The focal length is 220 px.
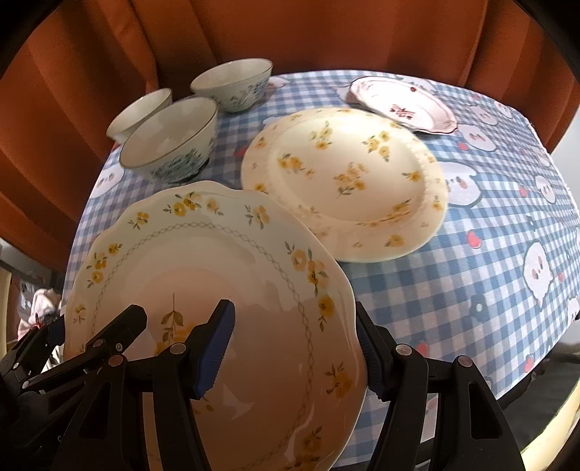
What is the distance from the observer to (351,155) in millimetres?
231

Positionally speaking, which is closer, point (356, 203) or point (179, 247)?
point (179, 247)

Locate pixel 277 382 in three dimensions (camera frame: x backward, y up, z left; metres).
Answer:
(-0.098, -0.068, 0.006)

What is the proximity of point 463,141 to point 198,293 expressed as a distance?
1.381 ft

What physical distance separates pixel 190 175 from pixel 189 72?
0.288m

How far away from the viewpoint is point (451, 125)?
0.223 m

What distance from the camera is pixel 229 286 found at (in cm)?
12.4

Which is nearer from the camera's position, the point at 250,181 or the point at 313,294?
the point at 313,294

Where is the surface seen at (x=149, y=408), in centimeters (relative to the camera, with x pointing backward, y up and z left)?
(-9.9, -10.8, 9.3)

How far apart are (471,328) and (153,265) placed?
277 mm

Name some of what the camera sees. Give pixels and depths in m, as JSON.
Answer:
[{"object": "counter", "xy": [471, 290], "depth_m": 0.164}, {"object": "round cream plate", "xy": [344, 180], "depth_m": 0.217}, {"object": "small pink-trimmed plate", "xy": [402, 103], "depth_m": 0.283}]

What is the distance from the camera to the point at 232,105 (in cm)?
26.4

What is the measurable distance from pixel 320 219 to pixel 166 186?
20.3cm

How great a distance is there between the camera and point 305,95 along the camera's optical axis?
313 millimetres

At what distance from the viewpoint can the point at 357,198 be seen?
20.6 cm

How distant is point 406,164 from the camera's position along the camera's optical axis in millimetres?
205

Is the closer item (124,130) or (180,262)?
(180,262)

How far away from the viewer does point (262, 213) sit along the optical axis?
0.115 meters
